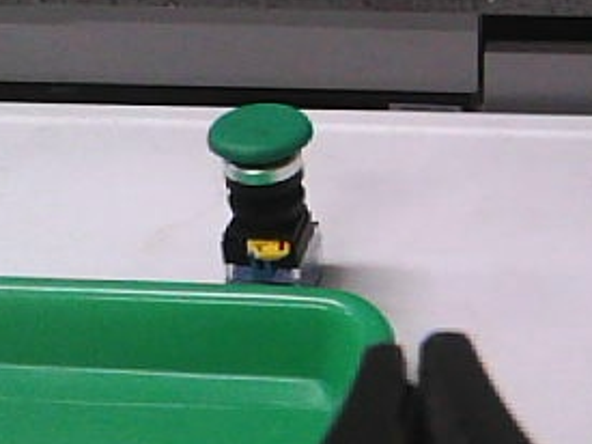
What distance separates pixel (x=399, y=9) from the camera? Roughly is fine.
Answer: 51 centimeters
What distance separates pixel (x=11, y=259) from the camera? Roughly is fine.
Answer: 47 centimeters
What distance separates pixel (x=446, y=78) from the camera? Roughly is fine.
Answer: 55 centimeters
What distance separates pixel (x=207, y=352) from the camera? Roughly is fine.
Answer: 39 centimeters
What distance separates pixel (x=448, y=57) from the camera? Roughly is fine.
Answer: 54 centimeters
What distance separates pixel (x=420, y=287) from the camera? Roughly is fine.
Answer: 43 centimeters
